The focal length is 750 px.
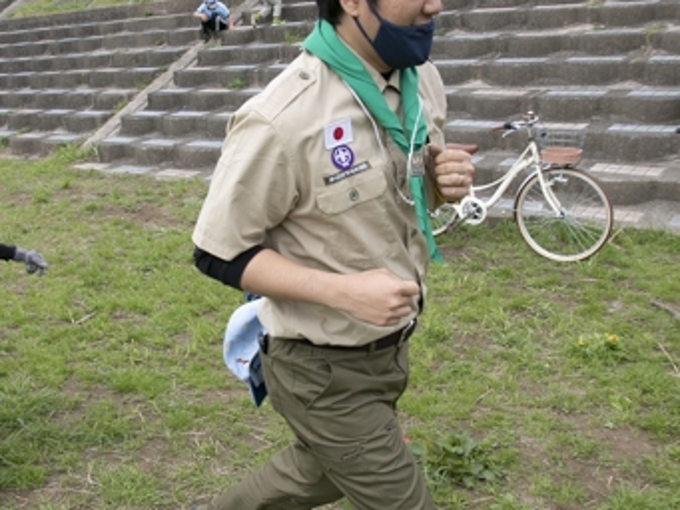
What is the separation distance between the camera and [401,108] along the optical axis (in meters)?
1.94

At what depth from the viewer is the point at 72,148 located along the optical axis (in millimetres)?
10341

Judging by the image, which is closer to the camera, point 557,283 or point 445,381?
point 445,381

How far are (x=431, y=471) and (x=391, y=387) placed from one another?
4.53 ft

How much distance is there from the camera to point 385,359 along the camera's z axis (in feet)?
6.46

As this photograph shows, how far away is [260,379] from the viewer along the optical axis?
2.24 metres

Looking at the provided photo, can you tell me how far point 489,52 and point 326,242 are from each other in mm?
8085

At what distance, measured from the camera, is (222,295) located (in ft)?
17.2

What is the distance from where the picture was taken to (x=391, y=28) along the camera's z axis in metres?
1.78

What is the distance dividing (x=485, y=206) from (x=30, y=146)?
300 inches

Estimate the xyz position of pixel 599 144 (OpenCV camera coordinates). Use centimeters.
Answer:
(236, -100, 721)

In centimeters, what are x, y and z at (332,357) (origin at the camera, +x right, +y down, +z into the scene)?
(-2, 26, 189)

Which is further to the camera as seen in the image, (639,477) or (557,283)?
(557,283)

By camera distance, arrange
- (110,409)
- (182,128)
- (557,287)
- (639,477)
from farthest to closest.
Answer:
(182,128) → (557,287) → (110,409) → (639,477)

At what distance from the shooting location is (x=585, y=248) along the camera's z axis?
567 centimetres

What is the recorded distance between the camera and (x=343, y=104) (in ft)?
5.87

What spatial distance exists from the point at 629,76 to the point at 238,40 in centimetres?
568

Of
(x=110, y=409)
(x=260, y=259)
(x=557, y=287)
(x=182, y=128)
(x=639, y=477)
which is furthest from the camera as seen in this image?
(x=182, y=128)

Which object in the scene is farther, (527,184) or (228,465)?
(527,184)

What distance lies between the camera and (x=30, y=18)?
15952 mm

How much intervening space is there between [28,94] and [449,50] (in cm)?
731

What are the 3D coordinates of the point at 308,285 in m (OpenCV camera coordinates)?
(-0.07, 0.07, 1.71)

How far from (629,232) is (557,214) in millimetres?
607
